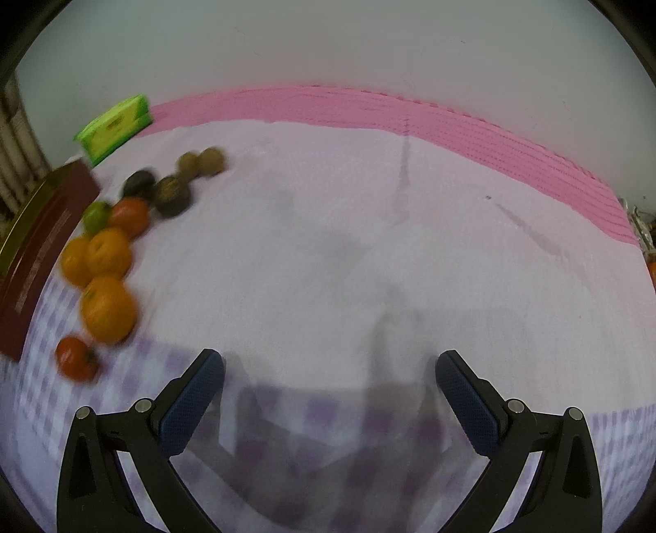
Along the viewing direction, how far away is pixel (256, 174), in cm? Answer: ~19.0 centimetres
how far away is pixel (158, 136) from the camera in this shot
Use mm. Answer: ~253 millimetres
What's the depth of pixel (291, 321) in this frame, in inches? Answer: ~5.0 inches
